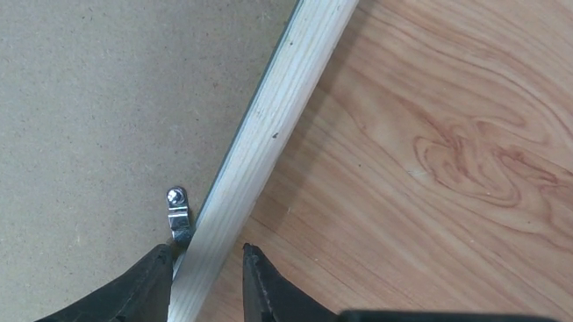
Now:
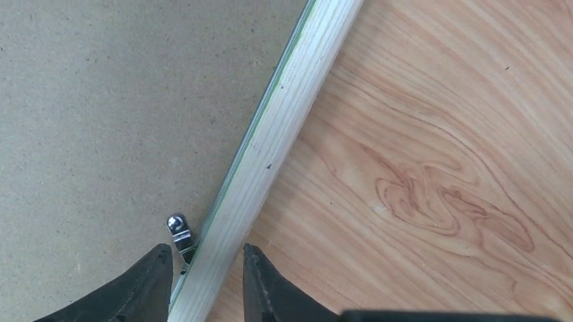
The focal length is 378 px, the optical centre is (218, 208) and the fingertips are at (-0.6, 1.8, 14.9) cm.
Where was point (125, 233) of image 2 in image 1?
[124, 206]
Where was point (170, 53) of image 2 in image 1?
[169, 9]
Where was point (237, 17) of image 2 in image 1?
out of view
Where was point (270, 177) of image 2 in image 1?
[277, 147]
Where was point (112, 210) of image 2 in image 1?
[111, 180]
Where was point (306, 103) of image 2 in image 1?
[322, 58]
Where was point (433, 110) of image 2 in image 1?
[490, 51]
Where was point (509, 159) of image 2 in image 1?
out of view
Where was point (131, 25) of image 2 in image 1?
out of view
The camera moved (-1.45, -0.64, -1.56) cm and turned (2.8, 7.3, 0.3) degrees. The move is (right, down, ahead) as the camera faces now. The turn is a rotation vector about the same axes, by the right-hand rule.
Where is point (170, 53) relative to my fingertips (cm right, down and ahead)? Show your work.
Same point in image 1: (169, 9)
Lens distortion: small
Without the rotation = (169, 9) rotated by (-2.8, -7.3, -0.3) degrees = (120, 28)
Disparity in x = 120 - 170 = -50 px
Pixels from centre = 120 - 218 = -98 px
Depth = (focal length * move right - pixels from centre * move ahead) / disparity = (378 * (-1.45) - (-98) * (-1.56)) / (-50) = (-548.1 - 152.88) / (-50) = -700.98 / (-50) = 14.0 cm
Right of the camera = (x - centre x) * depth / focal length = (170 - 218) * 14.0 / 378 = -1.8 cm
Down from the camera = (y - centre y) * depth / focal length = (53 - 208) * 14.0 / 378 = -5.7 cm
From the fingertips = (right, down, depth) - fingertips = (-1.8, -5.7, 14.0) - (-0.6, 1.8, 14.9) = (-1.2, -7.5, -0.9) cm
Would the fingertips close on that exact spot? no
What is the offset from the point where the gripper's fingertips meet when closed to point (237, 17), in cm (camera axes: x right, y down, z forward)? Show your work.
Same point in image 1: out of view, so can't triangulate
Depth ≈ 13.8 cm
Right of the camera = (x - centre x) * depth / focal length = (237 - 218) * 13.8 / 378 = 0.7 cm
Down from the camera = (y - centre y) * depth / focal length = (17 - 208) * 13.8 / 378 = -7.0 cm
From the fingertips = (right, down, depth) - fingertips = (0.7, -7.0, 13.8) - (-0.6, 1.8, 14.9) = (1.3, -8.8, -1.1) cm
Would the fingertips close on that exact spot? no
